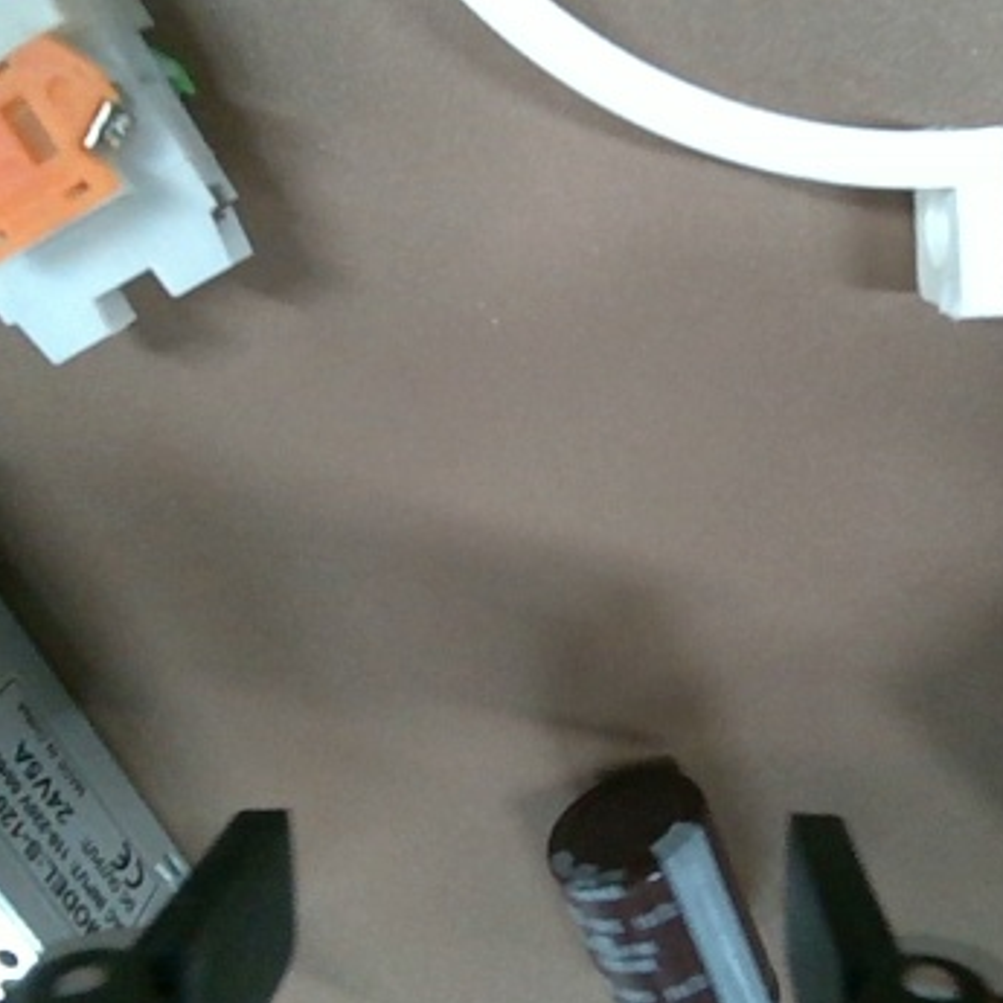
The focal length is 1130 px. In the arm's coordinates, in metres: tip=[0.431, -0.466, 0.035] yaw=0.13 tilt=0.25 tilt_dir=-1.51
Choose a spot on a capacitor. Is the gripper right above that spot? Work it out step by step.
Capacitor: at (667, 917)
Going straight down, the gripper lands at: (554, 735)
Error right in the image ≈ 0.019 m
Error up in the image ≈ -0.013 m
Image right, in the arm's axes = (cos(yaw), sin(yaw)) = (cos(0.13), sin(0.13)) = (0.992, 0.130)
Image up, in the arm's axes = (-sin(yaw), cos(yaw)) = (-0.130, 0.992)
Move = error right * image right + error up * image up = 0.019 * (0.992, 0.130) + (-0.013) * (-0.130, 0.992) = (0.021, -0.010) m
Goal = tip + move = (0.431, -0.466) + (0.021, -0.010) = (0.452, -0.476) m
Distance to move = sqrt(0.021^2 + (-0.010)^2) = 0.023 m
Lined up (within 0.02 m)? 0.023 >= 0.02, so no
